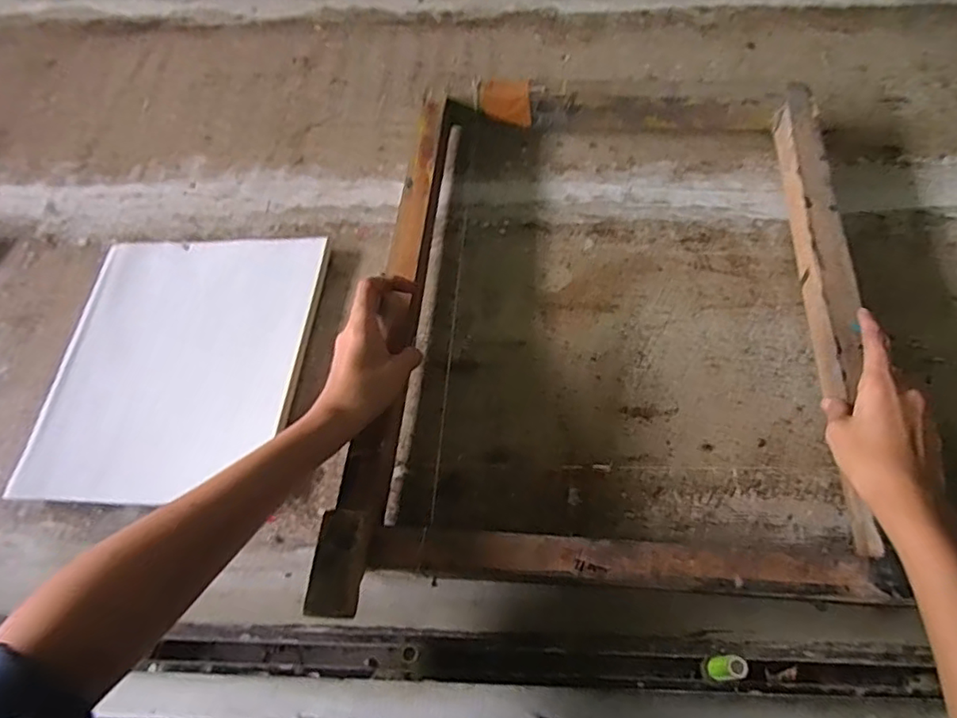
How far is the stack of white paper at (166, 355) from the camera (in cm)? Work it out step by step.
Edge pixels: (4, 496), (328, 240)
Physical size ≈ 36.9 cm
Size in the image = √((328 − 4)² + (496 − 240)²) = 413 px
Focal length ≈ 600 px
Distance = focal length × physical size / size in the image = 600 × 36.9 / 413 = 53.6 cm
